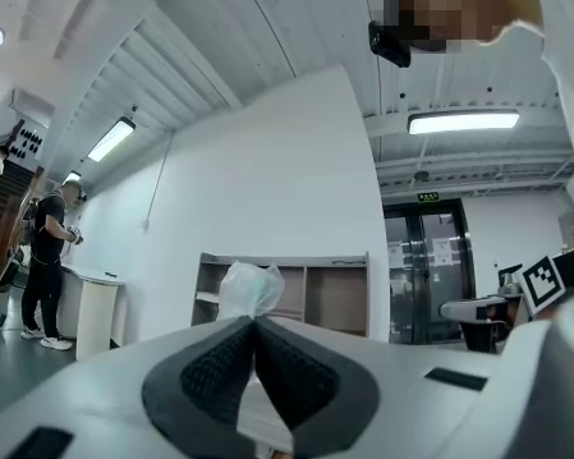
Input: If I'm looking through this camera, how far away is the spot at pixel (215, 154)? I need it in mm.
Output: Approx. 1532 millimeters
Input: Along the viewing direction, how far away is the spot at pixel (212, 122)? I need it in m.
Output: Approx. 1.728 meters
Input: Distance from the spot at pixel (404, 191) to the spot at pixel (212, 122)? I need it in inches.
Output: Approx. 112.2 inches
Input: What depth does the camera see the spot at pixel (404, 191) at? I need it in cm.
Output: Approx. 281.4 centimeters
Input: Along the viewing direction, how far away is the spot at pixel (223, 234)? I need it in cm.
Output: Approx. 124.4 centimeters
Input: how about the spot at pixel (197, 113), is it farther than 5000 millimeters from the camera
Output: Nope
